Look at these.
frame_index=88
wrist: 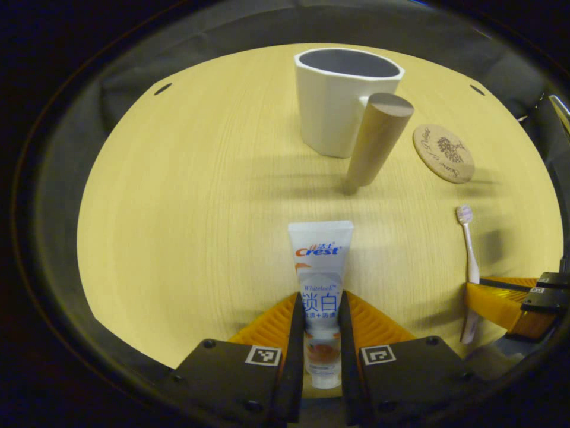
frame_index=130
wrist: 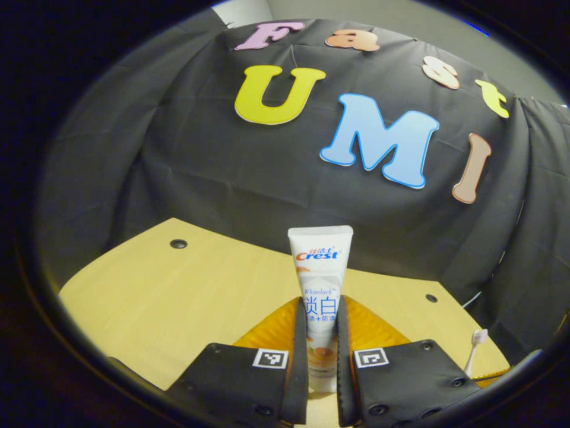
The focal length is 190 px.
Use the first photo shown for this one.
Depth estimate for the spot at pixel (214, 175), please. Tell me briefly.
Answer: 17 cm from the camera.
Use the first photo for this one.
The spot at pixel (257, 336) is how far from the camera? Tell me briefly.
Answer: Estimated at 7 cm.
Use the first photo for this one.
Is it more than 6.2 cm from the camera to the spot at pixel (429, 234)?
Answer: yes
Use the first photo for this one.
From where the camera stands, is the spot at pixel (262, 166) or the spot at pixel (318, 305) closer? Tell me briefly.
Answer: The spot at pixel (318, 305), I think.
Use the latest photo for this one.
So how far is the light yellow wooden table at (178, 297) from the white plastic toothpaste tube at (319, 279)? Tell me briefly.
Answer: That's roughly 39 cm.
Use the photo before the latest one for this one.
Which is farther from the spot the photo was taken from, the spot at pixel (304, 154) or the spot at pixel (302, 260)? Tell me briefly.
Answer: The spot at pixel (304, 154) sits farther back.
